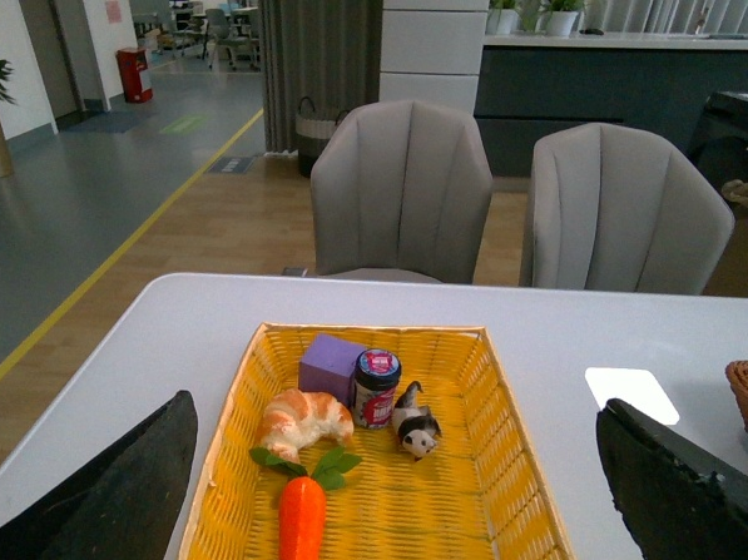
Input: Test item: indicate whether the basket @ <460, 523> is located left or right of the gripper.
Output: Right.
Input: Along the gripper's pointing direction, how far is the fingertip plane from the basket @ <460, 523>? Give it in centimetres. Roughly is fine.
Output: 21 centimeters.
Input: wrist cam: the basket @ <460, 523> above or below the jaws' center line, how far
Give it in centimetres. Roughly is fine.
Output: Down by 32 centimeters.
